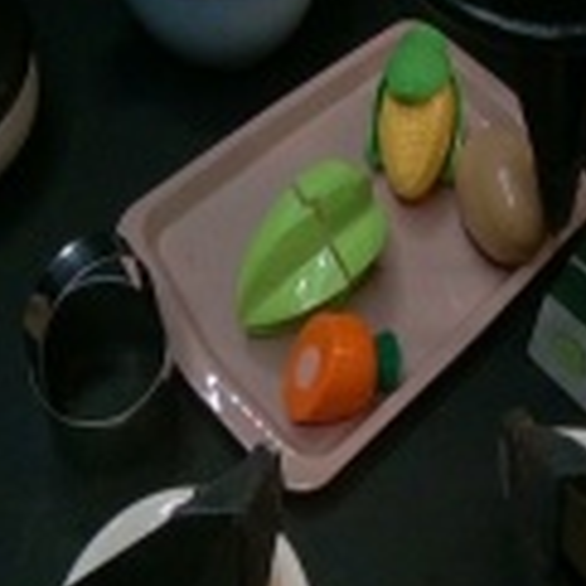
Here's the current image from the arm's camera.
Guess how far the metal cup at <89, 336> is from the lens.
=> 29.9 cm
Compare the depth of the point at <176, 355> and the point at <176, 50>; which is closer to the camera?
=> the point at <176, 355>
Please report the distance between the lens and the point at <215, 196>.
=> 37.1 cm
